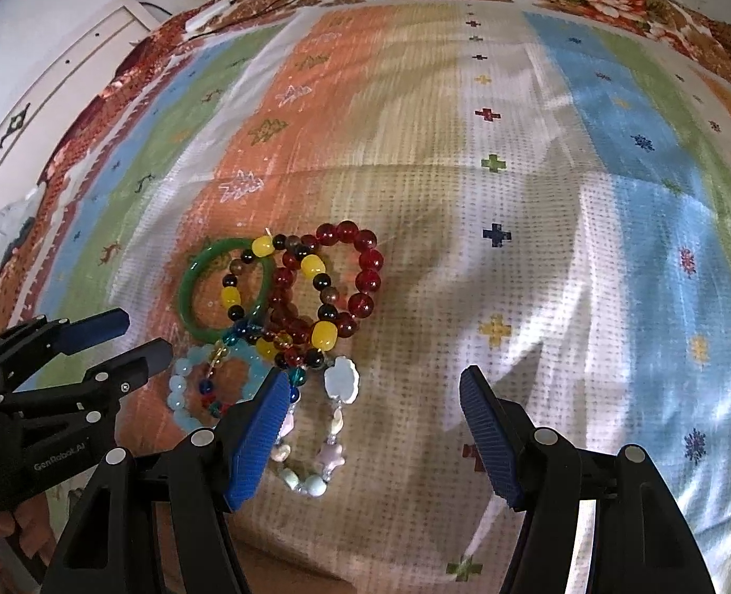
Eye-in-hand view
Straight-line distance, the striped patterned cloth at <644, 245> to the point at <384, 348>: 17.2 cm.
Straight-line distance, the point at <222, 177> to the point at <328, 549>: 27.7 cm.
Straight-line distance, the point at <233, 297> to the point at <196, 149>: 20.7 cm.
